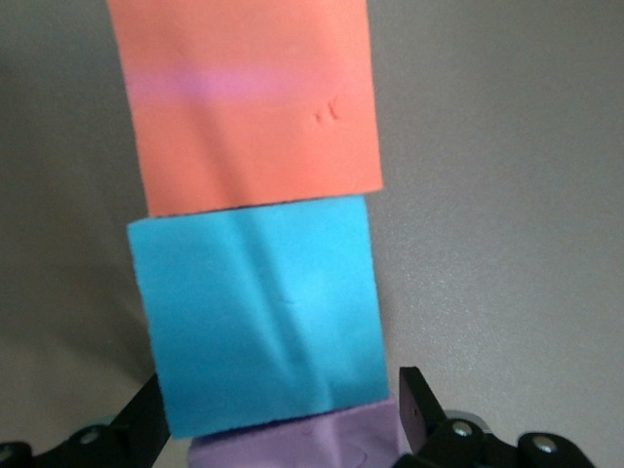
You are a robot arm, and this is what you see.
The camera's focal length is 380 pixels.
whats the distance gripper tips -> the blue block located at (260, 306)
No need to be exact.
Roughly 3 in.
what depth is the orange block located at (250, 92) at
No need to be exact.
Somewhere near 4 in.
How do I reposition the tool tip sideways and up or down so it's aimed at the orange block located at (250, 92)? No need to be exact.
About 0 in left and 4 in up.
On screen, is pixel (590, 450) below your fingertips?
Yes.
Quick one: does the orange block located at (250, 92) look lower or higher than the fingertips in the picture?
The orange block located at (250, 92) is higher in the picture.
